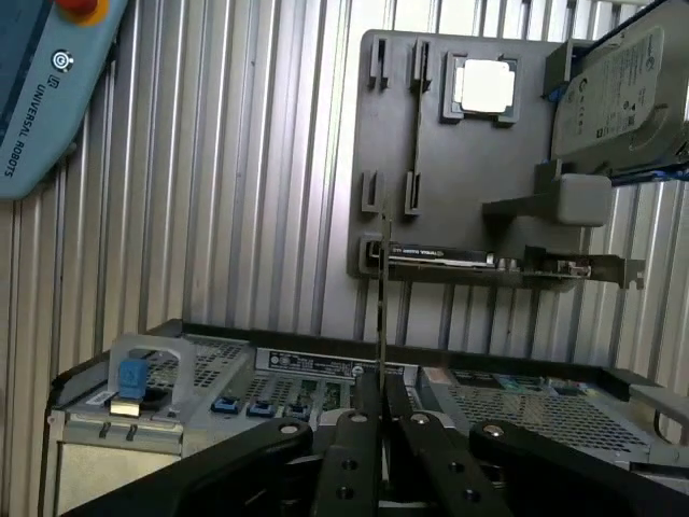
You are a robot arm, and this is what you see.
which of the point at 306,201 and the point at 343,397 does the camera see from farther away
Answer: The point at 306,201
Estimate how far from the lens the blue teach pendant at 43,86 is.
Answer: 13 inches
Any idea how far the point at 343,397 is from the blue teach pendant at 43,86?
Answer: 13 inches
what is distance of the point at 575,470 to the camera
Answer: 3 inches
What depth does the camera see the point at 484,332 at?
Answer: 15 inches
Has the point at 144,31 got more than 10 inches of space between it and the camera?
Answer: Yes
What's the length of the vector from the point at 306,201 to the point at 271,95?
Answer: 4 inches
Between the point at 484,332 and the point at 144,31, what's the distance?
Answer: 16 inches
